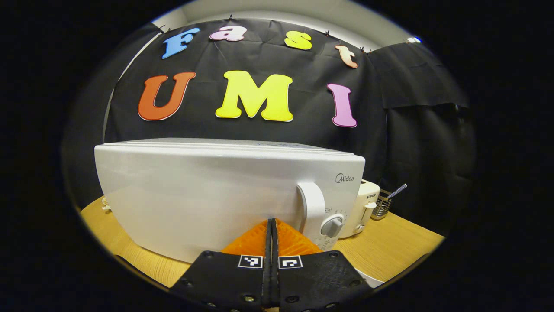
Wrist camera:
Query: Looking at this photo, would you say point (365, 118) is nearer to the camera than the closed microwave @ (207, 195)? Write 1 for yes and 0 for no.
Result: 0
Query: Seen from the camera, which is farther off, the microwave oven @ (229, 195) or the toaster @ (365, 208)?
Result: toaster
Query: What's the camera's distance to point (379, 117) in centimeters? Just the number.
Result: 68.3
